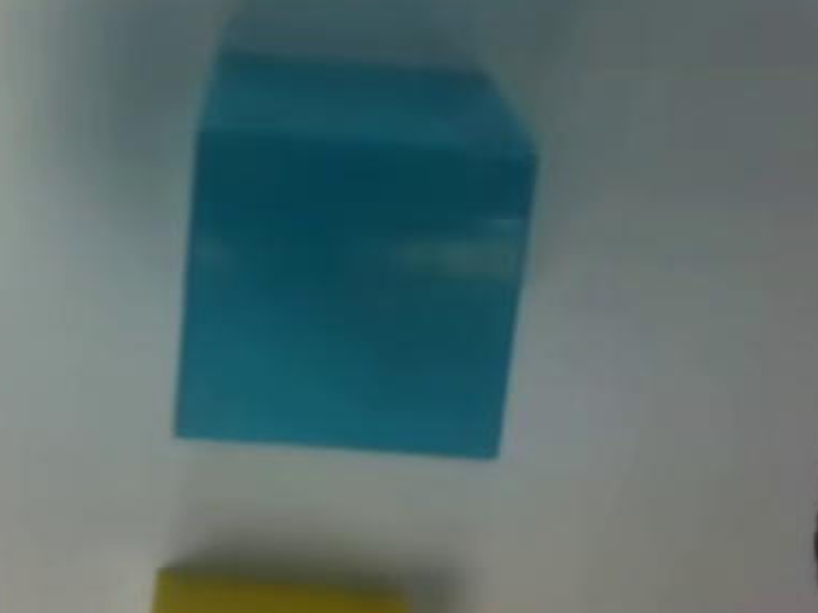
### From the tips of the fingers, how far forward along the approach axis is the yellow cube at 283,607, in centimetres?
Roughly 6.2 cm ahead of the tips.

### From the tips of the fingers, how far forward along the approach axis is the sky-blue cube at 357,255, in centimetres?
Roughly 3.7 cm ahead of the tips.

